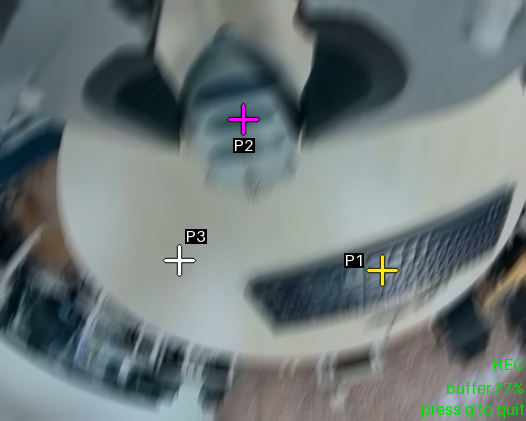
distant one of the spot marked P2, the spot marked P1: The spot marked P1.
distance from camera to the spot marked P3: 0.203m.
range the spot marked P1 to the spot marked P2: 0.238m.
